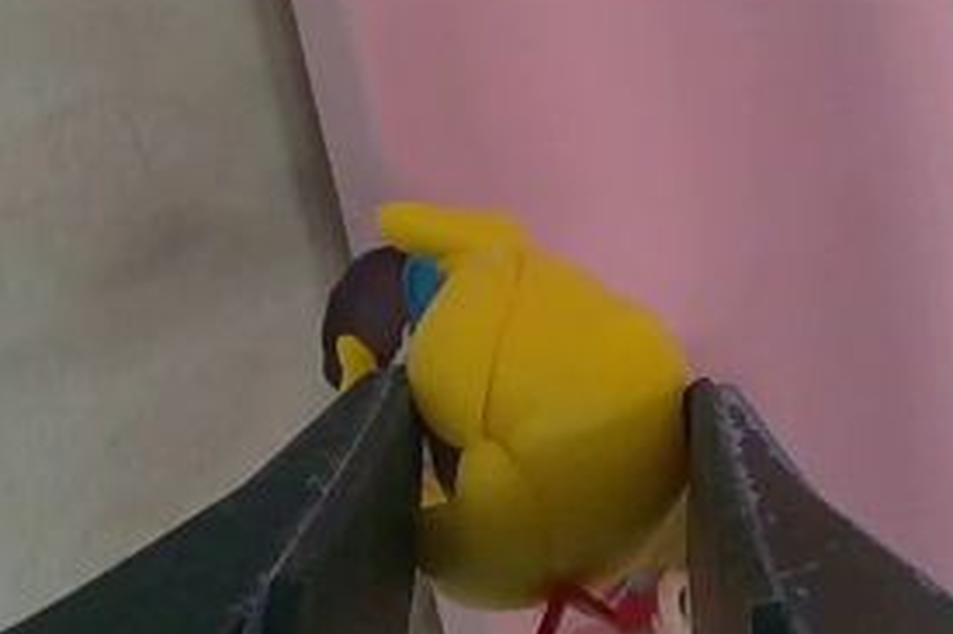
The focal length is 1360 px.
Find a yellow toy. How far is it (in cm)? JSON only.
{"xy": [545, 379], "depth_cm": 13.7}
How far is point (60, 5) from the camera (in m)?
0.21
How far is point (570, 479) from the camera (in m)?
0.14
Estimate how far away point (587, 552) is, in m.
0.14
